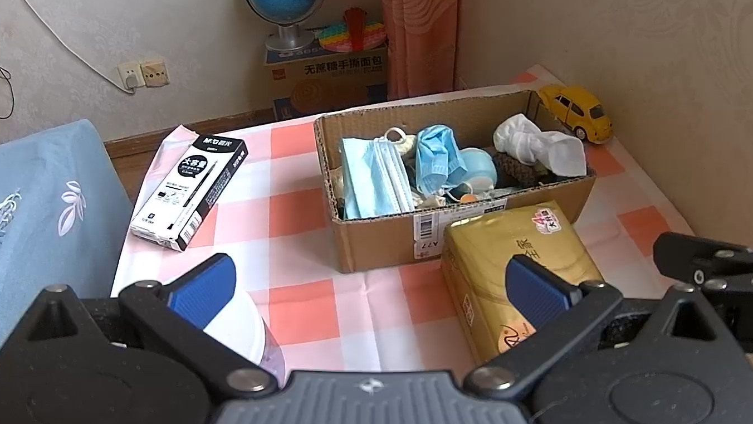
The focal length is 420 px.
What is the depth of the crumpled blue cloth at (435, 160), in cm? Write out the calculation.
Real size ≈ 4.2 cm
Edge pixels: (415, 167), (460, 152)
Apparent size = √((460 - 415)² + (167 - 152)²) = 47 px
Depth = focal length × real size / apparent size = 420 × 4.2 / 47 = 37.5 cm
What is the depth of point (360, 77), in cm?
111.8
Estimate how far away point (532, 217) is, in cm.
29.5
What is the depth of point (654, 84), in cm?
37.5
